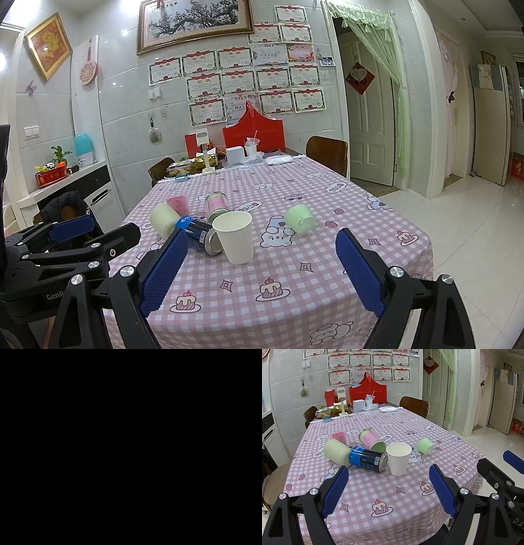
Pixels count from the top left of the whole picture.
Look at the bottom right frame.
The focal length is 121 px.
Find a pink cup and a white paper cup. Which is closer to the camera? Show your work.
Pink cup: pixel (339, 437), depth ≈ 46.5 cm
White paper cup: pixel (399, 459), depth ≈ 32.2 cm
Compare the depths: 32.2 < 46.5
Closer: white paper cup
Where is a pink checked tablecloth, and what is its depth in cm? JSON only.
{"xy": [379, 491], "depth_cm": 30.7}
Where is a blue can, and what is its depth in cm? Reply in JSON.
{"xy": [368, 459], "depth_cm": 35.5}
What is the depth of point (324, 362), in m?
1.065
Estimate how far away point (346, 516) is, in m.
0.229
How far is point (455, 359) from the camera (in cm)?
172.1
